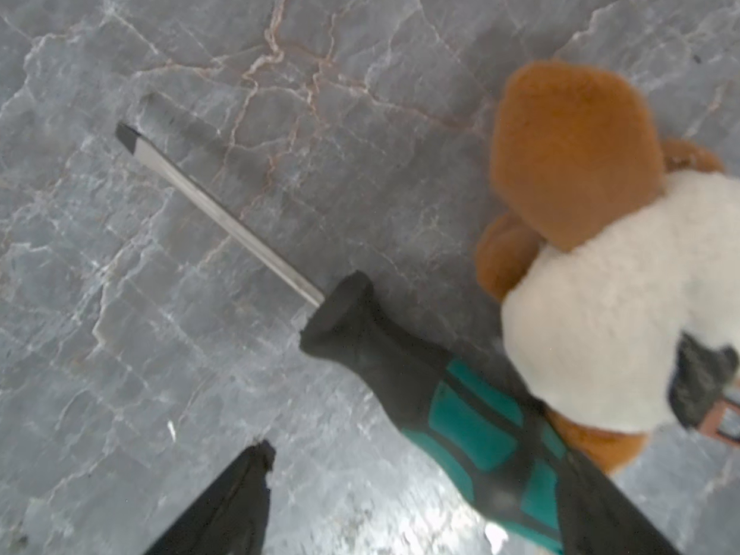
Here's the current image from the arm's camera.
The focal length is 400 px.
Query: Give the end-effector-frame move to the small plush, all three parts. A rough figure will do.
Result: Right by 5 centimetres, up by 4 centimetres and forward by 2 centimetres
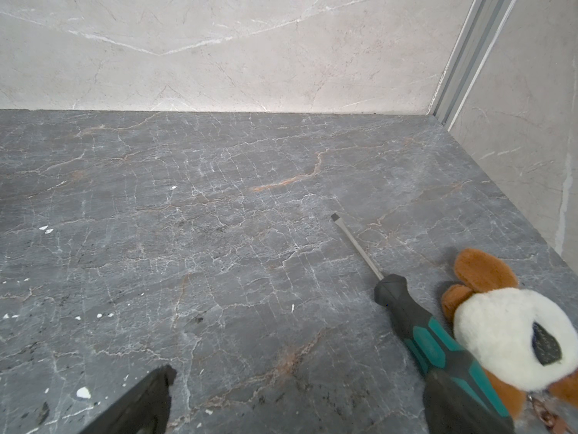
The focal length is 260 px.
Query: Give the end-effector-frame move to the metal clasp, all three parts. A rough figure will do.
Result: Right by 16 centimetres, down by 8 centimetres and forward by 3 centimetres
